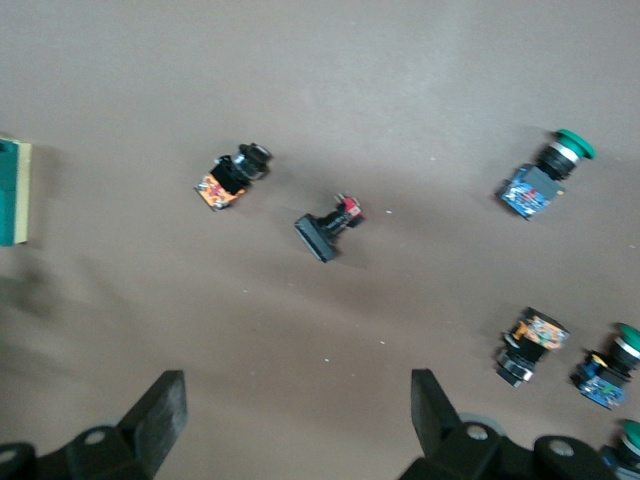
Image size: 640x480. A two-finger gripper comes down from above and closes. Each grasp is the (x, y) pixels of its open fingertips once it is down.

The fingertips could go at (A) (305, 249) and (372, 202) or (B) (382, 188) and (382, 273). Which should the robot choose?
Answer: A

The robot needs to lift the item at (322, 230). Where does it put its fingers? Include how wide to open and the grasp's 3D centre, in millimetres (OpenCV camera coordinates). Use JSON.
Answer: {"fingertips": [[327, 184], [335, 267]], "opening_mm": 88, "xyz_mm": [9, -15, 396]}

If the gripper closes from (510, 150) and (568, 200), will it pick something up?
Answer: Yes

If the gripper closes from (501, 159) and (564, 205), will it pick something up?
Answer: Yes

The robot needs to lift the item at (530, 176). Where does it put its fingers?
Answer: [[515, 155], [564, 194]]

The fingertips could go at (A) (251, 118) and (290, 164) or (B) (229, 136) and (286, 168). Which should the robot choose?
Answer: B

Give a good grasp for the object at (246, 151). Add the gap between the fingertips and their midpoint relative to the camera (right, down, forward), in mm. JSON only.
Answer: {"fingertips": [[218, 150], [256, 195]], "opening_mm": 59, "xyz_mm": [-87, -70, 398]}

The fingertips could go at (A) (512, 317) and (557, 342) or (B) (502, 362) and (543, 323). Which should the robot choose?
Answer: A

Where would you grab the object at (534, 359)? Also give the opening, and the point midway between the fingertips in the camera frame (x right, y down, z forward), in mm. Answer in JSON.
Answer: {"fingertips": [[491, 372], [556, 312]], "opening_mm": 90, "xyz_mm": [205, 105, 394]}

